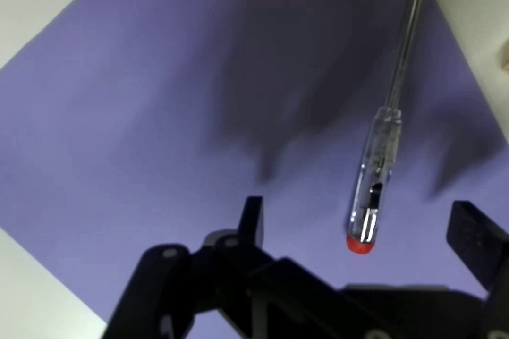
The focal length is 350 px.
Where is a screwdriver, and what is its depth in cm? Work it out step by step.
Location: (385, 137)
Edge pixels: (372, 122), (401, 129)
Span in the image = √((401 - 372)² + (129 - 122)²) = 30 px
True span ≈ 1.4 cm
Distance from the camera = focal length × true span / span in the image = 350 × 1.4 / 30 = 16.3 cm
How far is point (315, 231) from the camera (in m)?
0.197
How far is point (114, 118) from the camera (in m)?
0.177
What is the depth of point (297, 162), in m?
0.182
